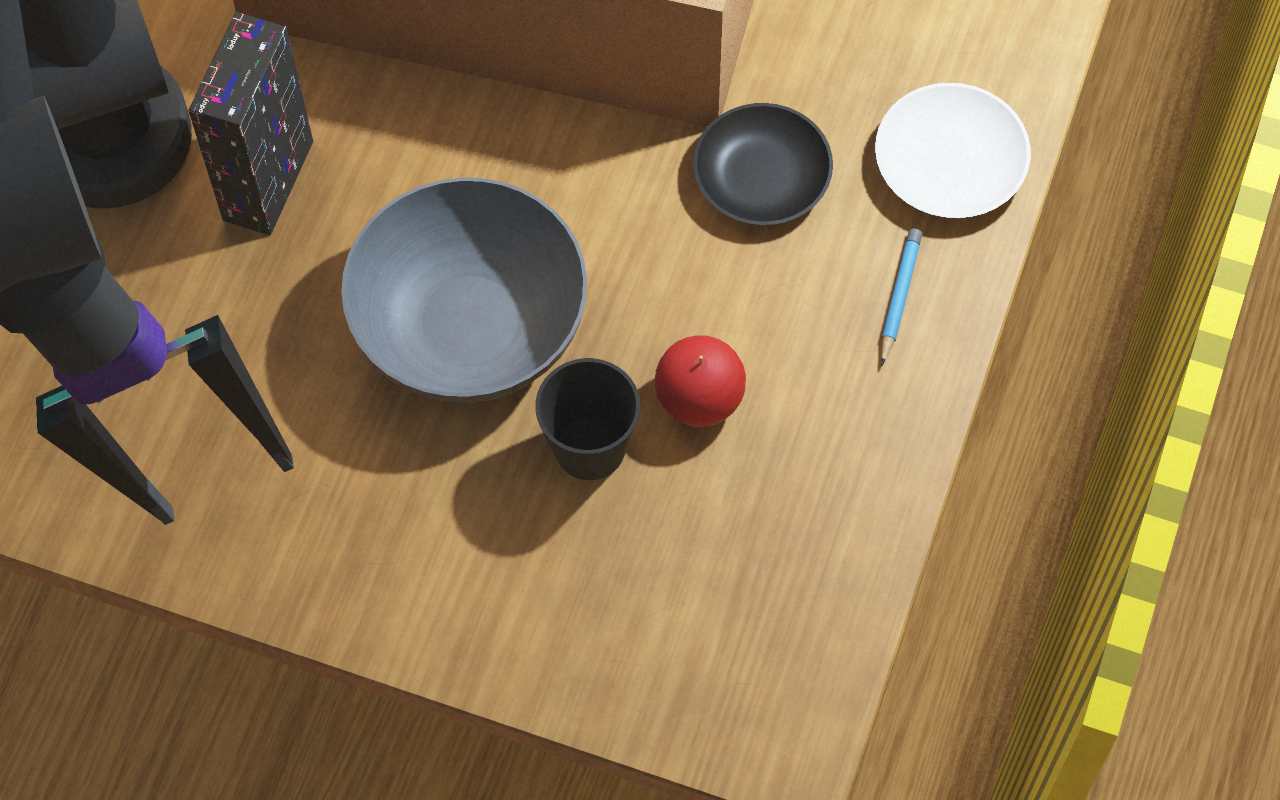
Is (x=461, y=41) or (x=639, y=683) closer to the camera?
(x=639, y=683)

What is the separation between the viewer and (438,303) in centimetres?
204.8

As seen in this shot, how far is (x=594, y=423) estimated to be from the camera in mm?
2005

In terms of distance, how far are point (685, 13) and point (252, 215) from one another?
372 mm

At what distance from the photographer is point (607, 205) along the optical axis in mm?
2087

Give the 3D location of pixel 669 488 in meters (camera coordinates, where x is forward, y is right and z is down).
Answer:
(1.987, 0.022, 0.066)

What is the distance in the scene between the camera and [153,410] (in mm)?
2017

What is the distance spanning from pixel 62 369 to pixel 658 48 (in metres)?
0.631

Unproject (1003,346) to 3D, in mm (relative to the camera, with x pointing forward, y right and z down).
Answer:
(3070, 420, -62)

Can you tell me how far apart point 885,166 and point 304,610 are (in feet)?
1.865

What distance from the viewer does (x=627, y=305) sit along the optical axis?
205.1cm

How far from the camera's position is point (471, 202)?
6.708ft

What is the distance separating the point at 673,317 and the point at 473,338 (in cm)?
15.5

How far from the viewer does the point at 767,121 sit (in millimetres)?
2105

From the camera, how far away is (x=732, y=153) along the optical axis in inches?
82.73

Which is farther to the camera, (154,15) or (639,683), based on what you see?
(154,15)
